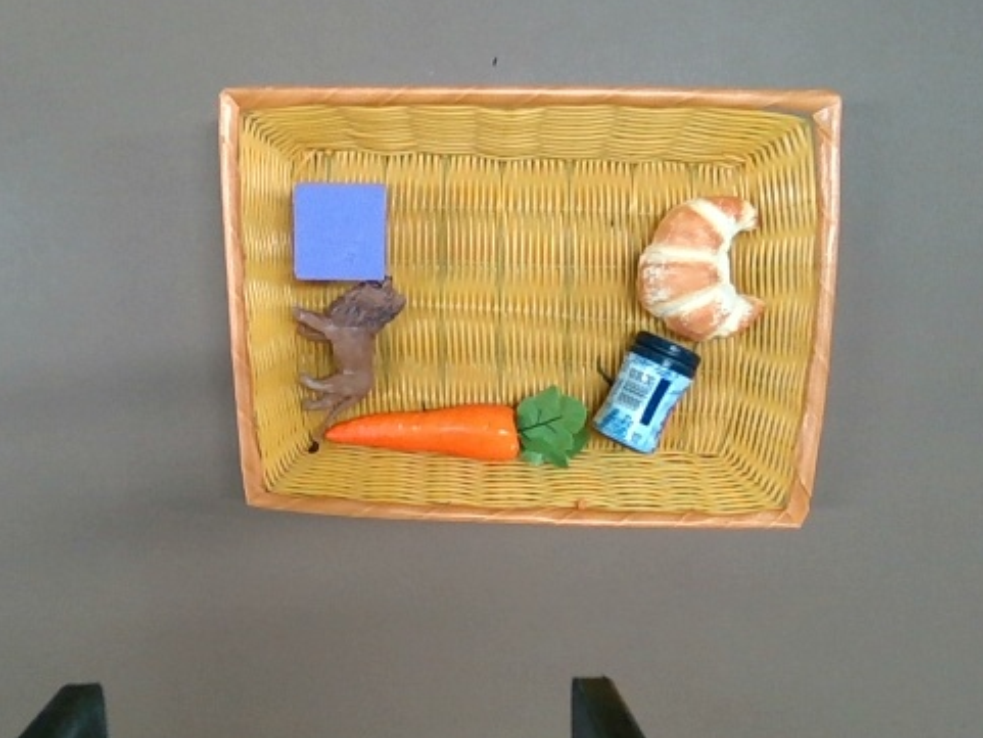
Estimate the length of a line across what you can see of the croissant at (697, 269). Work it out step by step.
Actual size ≈ 9.3 cm
Opposite edges: (692, 201), (704, 339)
Size in pixels = √((704 − 692)² + (339 − 201)²) = 139 px
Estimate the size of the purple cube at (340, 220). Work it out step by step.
Actual size ≈ 5.9 cm
Opposite edges: (340, 185), (340, 279)
Size in pixels = 279 − 185 = 94 px
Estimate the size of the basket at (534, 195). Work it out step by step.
Actual size ≈ 39.0 cm
Opposite edges: (229, 302), (832, 309)
Size in pixels = √((832 − 229)² + (309 − 302)²) = 603 px
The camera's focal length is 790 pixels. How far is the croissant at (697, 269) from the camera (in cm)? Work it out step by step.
Depth = focal length × actual size / size in pixels = 790 × 9.3 / 139 = 52.9 cm
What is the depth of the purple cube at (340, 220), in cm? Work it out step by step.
Depth = focal length × actual size / size in pixels = 790 × 5.9 / 94 = 49.6 cm
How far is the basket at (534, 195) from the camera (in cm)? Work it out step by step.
Depth = focal length × actual size / size in pixels = 790 × 39.0 / 603 = 51.1 cm
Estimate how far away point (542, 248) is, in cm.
56.7
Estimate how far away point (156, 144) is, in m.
0.575
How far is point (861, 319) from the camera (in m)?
0.567
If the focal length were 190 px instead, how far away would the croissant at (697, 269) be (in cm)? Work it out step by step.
Depth = focal length × actual size / size in pixels = 190 × 9.3 / 139 = 12.7 cm
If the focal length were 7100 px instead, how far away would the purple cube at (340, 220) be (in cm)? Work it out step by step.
Depth = focal length × actual size / size in pixels = 7100 × 5.9 / 94 = 445.6 cm
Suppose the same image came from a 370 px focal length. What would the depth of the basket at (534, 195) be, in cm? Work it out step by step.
Depth = focal length × actual size / size in pixels = 370 × 39.0 / 603 = 23.9 cm
